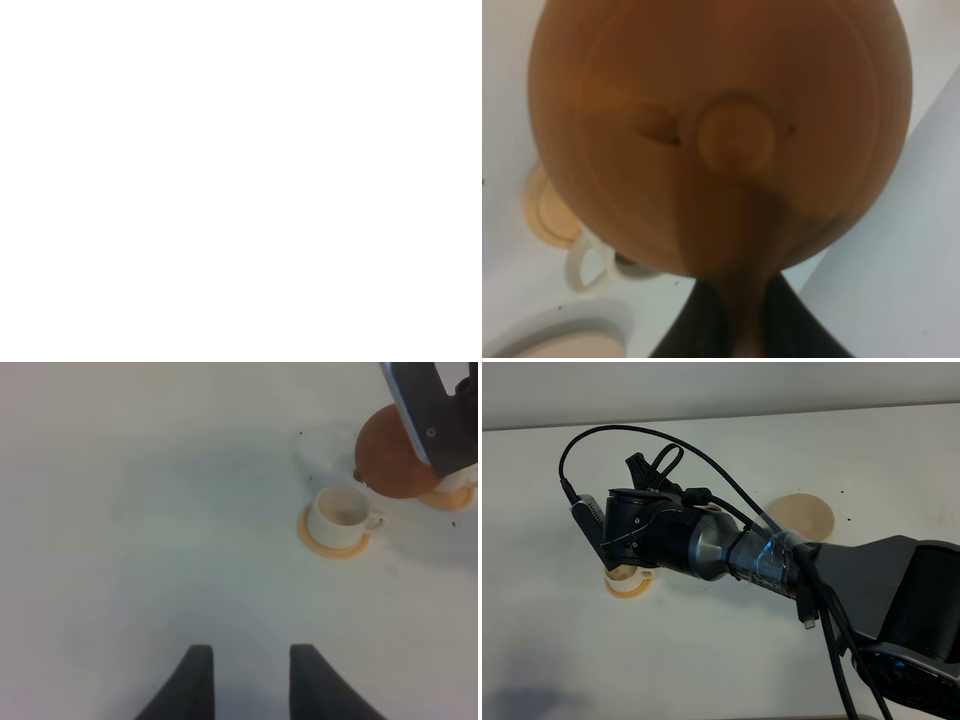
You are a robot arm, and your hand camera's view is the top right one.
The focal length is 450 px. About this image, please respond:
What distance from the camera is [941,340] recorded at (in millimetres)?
405

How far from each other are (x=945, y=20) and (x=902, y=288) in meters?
0.25

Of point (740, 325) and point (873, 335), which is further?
point (873, 335)

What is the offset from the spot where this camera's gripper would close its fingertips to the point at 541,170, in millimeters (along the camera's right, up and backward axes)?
(-79, 35, -70)

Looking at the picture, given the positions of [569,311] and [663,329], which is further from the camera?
[663,329]

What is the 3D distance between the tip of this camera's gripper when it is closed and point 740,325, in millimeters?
18

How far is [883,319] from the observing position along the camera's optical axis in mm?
444

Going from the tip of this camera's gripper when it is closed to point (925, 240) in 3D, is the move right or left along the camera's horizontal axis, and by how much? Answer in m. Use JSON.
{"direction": "right", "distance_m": 0.191}

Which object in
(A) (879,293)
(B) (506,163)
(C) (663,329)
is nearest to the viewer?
(B) (506,163)

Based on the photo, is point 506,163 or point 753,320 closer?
point 753,320

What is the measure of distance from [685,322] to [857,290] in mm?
414

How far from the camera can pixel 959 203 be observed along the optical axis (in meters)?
0.42

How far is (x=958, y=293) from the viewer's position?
0.41 m

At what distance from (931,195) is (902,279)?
85 mm

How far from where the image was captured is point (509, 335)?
24.0 centimetres

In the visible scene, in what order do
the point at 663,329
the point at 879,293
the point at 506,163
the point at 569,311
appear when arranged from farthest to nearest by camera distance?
the point at 879,293 → the point at 663,329 → the point at 569,311 → the point at 506,163

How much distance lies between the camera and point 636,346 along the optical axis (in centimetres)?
33.7

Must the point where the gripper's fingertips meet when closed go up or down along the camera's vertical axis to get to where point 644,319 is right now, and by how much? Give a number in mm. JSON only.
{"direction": "down", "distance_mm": 67}

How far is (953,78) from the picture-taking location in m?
0.41

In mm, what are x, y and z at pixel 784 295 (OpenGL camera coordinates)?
(15, -26, -102)

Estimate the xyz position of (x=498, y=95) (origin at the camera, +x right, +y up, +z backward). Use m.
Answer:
(-0.078, 0.031, -0.161)

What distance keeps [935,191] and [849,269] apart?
0.12m

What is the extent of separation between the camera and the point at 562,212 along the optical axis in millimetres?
210

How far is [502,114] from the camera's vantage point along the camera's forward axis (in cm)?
16.6

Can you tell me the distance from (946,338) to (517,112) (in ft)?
1.30

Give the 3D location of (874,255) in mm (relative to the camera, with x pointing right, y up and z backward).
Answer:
(159, -76, -463)

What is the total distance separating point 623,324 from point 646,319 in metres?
0.02
